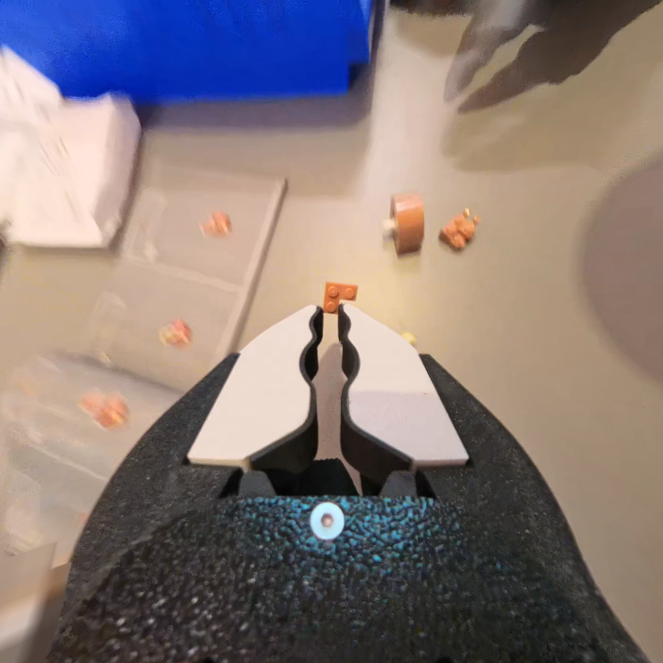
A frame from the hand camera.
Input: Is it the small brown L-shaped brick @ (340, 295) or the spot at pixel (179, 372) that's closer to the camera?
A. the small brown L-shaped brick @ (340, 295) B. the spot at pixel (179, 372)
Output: A
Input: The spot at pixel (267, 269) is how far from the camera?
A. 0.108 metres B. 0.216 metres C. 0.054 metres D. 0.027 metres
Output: B
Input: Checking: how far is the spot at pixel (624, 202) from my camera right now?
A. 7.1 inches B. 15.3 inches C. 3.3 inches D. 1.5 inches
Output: A
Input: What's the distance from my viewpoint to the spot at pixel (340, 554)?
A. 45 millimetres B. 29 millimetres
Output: A
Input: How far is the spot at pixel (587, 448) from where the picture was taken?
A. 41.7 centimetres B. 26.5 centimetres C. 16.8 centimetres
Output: C
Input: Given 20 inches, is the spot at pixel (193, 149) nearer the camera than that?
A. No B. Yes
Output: B
